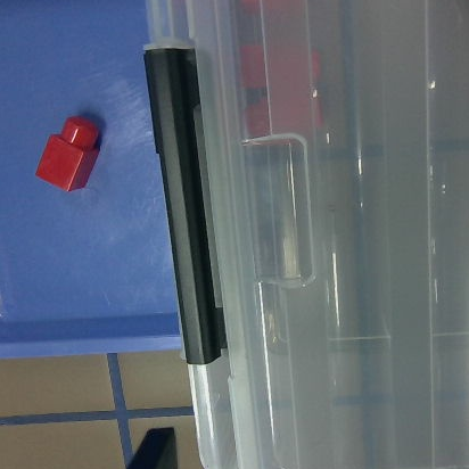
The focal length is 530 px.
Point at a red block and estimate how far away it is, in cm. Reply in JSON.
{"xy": [71, 151], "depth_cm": 42.4}
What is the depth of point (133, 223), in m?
0.468
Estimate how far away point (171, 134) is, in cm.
27.9
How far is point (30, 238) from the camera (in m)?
0.473
